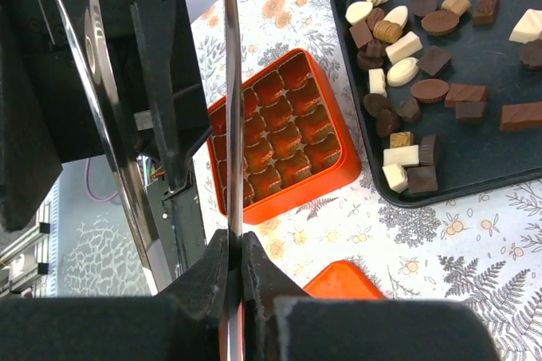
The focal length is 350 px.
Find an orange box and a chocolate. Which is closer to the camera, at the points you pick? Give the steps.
Orange box: pixel (296, 73), depth: about 46.3 cm
Chocolate: pixel (523, 115), depth: about 31.9 cm
Depths: 31.9 < 46.3
Answer: chocolate
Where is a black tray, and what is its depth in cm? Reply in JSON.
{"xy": [490, 158], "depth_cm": 33.9}
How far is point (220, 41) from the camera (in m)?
0.64
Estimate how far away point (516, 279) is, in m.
0.31
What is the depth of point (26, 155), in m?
0.12
